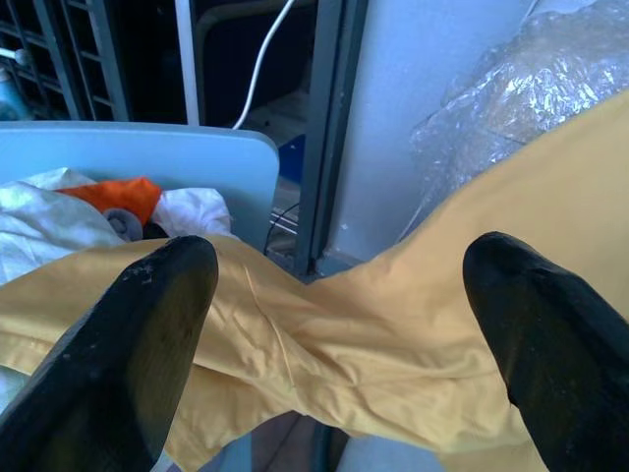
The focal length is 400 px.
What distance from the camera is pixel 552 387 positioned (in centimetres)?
6.9

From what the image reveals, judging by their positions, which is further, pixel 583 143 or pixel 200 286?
pixel 583 143

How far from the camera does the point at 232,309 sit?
0.282 meters

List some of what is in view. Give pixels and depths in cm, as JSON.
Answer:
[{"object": "twisted cloth", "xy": [392, 334], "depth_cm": 28.4}]

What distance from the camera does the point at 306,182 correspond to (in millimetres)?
1004

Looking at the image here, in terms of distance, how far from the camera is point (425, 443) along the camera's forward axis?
0.267 m

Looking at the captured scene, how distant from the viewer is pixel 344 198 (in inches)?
40.91

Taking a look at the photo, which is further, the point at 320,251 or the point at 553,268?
the point at 320,251

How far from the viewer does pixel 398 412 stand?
27.0 cm

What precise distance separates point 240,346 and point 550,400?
231 millimetres

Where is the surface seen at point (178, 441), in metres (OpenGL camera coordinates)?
(-0.088, -0.130, -0.252)

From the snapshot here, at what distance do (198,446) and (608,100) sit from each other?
317 mm

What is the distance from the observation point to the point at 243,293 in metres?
0.297

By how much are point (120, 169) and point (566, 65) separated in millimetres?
438

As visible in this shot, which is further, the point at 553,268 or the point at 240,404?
the point at 240,404

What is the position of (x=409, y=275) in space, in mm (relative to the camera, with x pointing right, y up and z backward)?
(65, -30, -288)

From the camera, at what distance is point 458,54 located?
0.747 meters

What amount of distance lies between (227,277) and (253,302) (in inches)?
1.17
